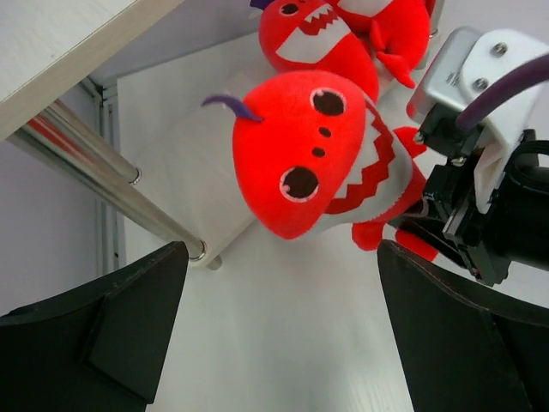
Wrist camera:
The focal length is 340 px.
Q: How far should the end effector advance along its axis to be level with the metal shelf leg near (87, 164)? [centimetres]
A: 8.5 cm.
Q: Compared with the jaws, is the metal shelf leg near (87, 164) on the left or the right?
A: Left.
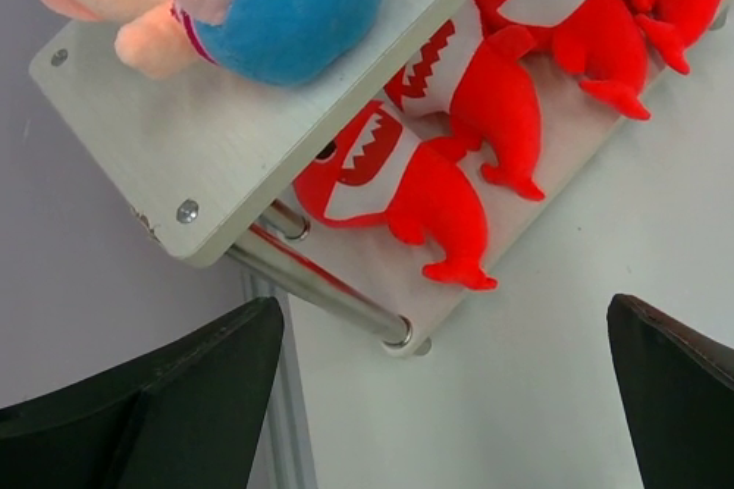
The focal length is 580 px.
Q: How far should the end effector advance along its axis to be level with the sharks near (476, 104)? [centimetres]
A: 33.7 cm.
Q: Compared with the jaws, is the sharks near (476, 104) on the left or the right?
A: Right.
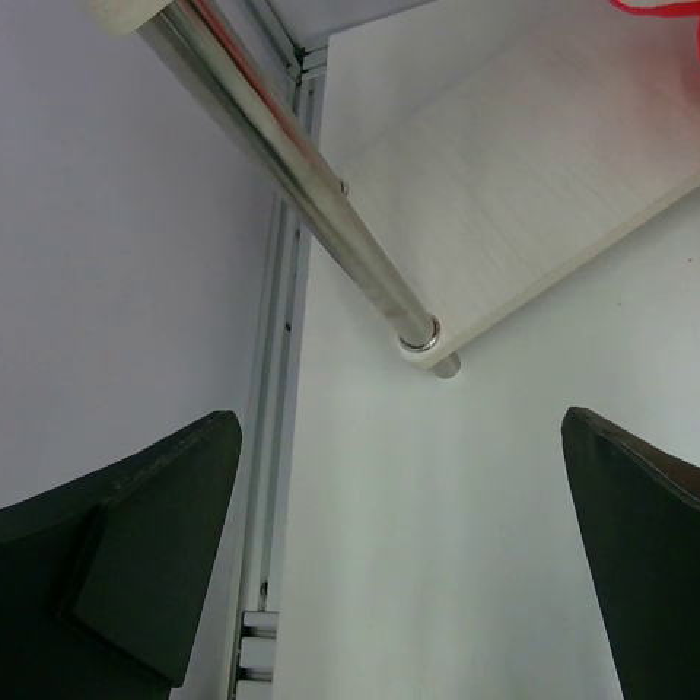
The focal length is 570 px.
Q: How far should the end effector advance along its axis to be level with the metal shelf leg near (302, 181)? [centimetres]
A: 12.9 cm.
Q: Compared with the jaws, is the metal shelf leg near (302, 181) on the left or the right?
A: Left.
